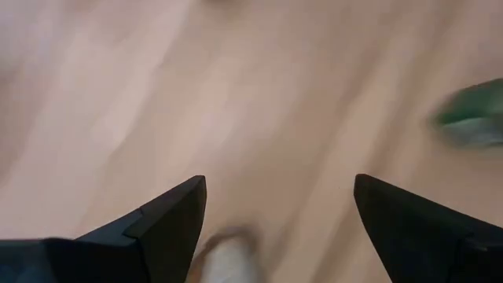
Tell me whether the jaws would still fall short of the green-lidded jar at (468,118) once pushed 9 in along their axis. No
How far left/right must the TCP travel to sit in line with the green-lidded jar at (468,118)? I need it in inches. Right 6.8 in
